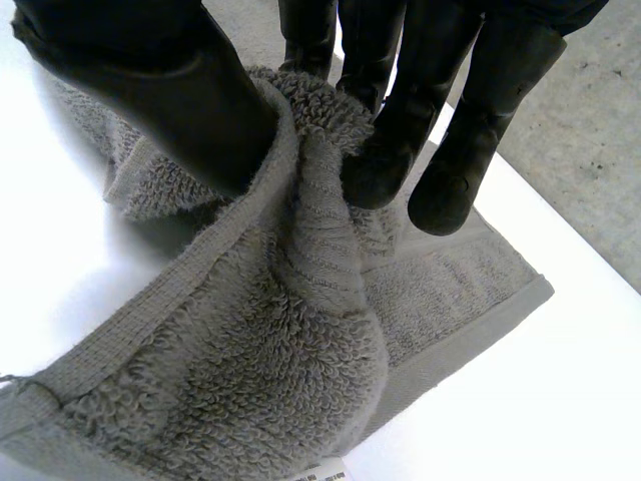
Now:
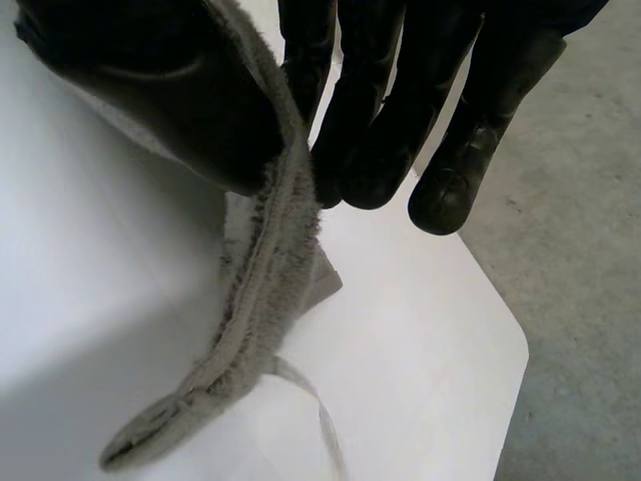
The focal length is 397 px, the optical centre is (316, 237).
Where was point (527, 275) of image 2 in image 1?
out of view
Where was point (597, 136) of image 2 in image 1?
out of view
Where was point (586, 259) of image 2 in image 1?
out of view
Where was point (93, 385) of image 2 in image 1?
out of view
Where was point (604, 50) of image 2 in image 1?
out of view
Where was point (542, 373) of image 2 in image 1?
out of view
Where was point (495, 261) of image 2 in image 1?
out of view
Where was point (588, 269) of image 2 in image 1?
out of view
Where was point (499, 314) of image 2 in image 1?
out of view
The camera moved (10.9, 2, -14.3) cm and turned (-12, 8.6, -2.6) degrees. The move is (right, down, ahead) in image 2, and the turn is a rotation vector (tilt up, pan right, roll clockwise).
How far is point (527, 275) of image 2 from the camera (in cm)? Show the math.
Same point in image 1: out of view, so can't triangulate
Depth by eye ≈ 67.6 cm
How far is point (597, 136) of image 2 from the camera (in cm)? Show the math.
Same point in image 1: out of view, so can't triangulate
Depth by eye ≈ 56.2 cm
